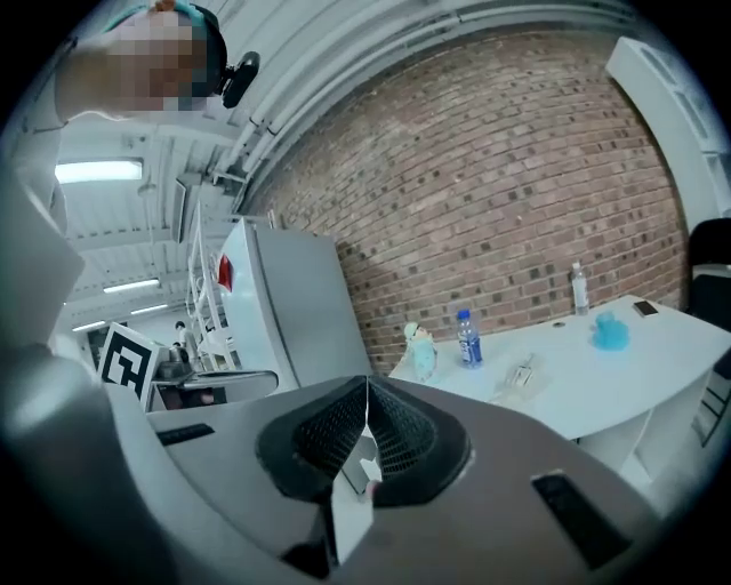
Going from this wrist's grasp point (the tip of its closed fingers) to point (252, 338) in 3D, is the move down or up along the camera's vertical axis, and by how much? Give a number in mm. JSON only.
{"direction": "down", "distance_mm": 151}

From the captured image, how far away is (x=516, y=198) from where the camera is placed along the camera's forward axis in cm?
55.9

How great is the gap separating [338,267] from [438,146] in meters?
0.843

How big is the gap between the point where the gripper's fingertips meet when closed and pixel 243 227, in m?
0.708

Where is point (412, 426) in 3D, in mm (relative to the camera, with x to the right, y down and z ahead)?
(20, 60, 64)

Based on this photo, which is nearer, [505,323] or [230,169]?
[505,323]

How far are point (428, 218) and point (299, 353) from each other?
0.840m

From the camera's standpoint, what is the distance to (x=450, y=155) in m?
0.661

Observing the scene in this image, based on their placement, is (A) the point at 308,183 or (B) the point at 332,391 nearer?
(B) the point at 332,391

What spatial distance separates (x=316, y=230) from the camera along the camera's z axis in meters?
1.162

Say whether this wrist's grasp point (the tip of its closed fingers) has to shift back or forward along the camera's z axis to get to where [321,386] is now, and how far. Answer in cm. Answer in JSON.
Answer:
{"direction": "back", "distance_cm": 2.0}

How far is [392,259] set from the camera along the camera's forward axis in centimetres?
91.5

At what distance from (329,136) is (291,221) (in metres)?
0.705

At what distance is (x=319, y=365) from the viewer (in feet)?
2.356

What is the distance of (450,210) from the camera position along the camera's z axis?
2.368 ft

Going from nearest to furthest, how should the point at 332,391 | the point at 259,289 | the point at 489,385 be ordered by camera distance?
1. the point at 332,391
2. the point at 489,385
3. the point at 259,289

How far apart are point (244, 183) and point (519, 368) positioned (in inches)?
88.95

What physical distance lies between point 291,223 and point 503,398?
1568 mm

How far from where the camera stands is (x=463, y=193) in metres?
0.676

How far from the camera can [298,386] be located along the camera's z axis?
0.603 m

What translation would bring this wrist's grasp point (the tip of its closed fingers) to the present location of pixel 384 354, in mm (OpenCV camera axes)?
(114, 344, 927)

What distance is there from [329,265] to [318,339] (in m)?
0.407

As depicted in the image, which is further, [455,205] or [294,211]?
[294,211]

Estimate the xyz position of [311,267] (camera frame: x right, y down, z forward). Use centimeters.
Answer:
(-27.2, -11.1, 82.1)

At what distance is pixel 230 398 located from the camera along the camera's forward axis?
130 mm

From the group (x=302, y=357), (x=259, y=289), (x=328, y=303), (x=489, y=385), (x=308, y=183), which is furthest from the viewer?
(x=308, y=183)

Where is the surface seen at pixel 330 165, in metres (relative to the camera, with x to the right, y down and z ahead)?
(-0.246, -0.851, 1.014)
